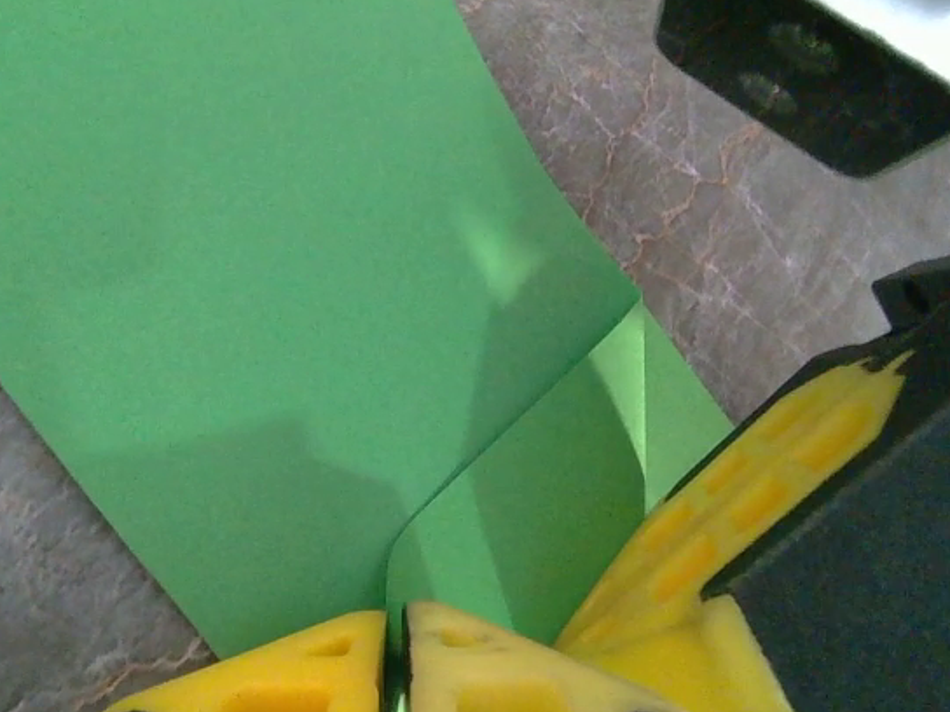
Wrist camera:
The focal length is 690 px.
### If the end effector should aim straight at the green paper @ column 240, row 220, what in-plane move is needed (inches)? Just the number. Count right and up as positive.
(-0.9, 2.0)

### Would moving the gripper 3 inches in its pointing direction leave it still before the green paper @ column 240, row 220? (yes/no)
no

